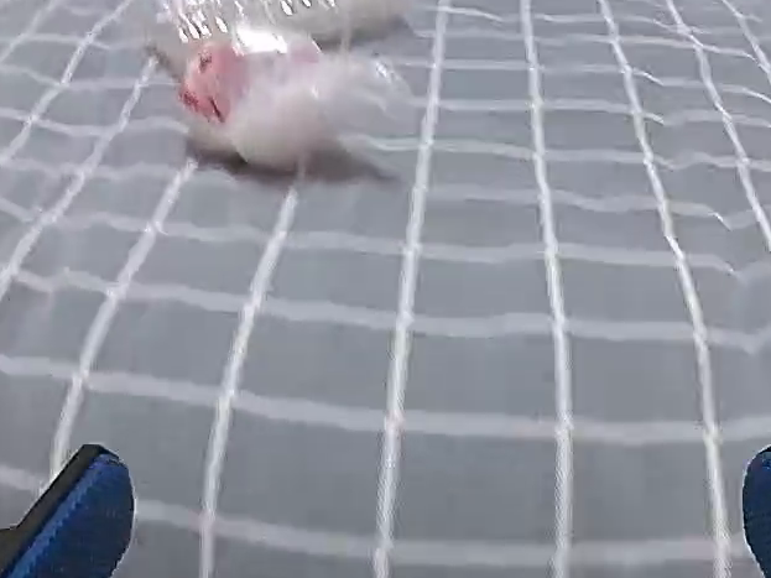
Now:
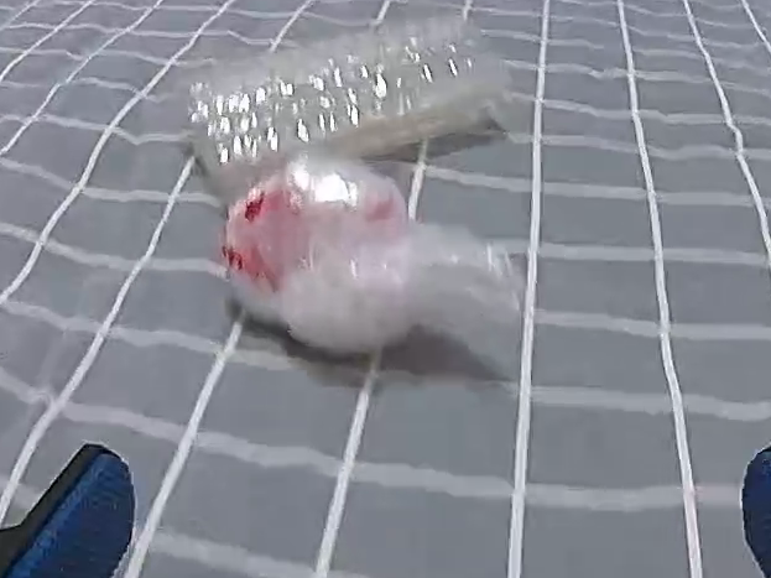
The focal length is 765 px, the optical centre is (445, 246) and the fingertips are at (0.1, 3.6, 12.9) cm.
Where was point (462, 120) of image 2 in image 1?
[376, 17]
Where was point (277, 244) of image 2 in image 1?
[224, 83]
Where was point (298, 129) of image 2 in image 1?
[242, 19]
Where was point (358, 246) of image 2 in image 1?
[286, 77]
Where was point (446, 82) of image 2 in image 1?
out of view
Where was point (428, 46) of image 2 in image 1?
out of view
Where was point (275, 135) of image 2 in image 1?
[223, 22]
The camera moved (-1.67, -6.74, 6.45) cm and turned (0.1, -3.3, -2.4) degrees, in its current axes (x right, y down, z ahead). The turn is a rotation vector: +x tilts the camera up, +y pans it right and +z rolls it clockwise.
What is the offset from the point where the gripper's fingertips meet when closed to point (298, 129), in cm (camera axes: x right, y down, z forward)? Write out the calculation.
In image 1: (242, 19)
Lens distortion: too large to triangulate
Depth ≈ 29.4 cm
Right of the camera = (x − centre x) × depth ÷ focal length = (298 − 445) × 29.4 ÷ 765 = -5.6 cm
Down from the camera = (y − centre y) × depth ÷ focal length = (129 − 246) × 29.4 ÷ 765 = -4.5 cm
Offset = (right, down, depth) − fingertips = (-5.6, -4.5, 29.4) − (0.1, 3.6, 12.9) = (-5.7, -8.1, 16.5) cm
Between the fingers? no
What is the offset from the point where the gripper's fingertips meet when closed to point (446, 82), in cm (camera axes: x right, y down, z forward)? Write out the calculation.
In image 1: out of view, so can't triangulate
Depth ≈ 32.2 cm
Right of the camera = (x − centre x) × depth ÷ focal length = (446 − 445) × 32.2 ÷ 765 = 0.0 cm
Down from the camera = (y − centre y) × depth ÷ focal length = (82 − 246) × 32.2 ÷ 765 = -6.9 cm
Offset = (right, down, depth) − fingertips = (0.0, -6.9, 32.2) − (0.1, 3.6, 12.9) = (-0.1, -10.5, 19.3) cm
Between the fingers? no
